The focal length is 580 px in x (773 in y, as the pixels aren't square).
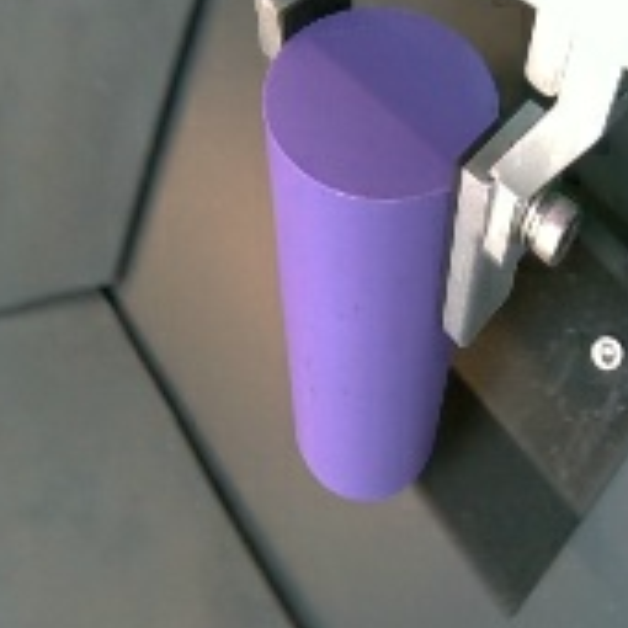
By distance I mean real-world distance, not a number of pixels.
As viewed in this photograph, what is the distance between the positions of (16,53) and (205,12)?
0.374 ft

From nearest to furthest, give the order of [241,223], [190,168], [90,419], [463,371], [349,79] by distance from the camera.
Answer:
[349,79]
[463,371]
[241,223]
[190,168]
[90,419]

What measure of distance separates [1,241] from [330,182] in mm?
364

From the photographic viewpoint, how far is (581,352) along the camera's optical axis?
0.208m

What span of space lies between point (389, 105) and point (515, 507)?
0.144 m

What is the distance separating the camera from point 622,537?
208 mm

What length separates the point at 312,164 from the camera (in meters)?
0.113

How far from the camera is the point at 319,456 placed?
184mm

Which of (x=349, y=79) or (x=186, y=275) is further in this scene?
(x=186, y=275)

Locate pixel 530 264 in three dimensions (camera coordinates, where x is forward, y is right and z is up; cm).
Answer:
(22.0, 8.5, 1.5)

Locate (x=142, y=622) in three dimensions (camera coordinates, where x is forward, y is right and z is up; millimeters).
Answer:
(326, -95, -129)

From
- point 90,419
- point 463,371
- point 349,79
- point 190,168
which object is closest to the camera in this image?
point 349,79

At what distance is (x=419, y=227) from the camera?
0.114 metres

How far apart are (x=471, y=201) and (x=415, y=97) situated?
1.02 inches

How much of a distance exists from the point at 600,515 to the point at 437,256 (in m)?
0.142

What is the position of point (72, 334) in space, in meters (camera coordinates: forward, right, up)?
(0.413, -0.167, -0.011)

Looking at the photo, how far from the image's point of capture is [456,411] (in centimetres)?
23.5

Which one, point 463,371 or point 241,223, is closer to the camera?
point 463,371

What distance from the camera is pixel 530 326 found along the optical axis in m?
0.221

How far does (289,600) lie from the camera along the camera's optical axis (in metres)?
0.325

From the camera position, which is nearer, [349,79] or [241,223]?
[349,79]

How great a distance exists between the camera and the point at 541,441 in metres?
0.221

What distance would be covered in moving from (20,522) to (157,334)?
0.117 m
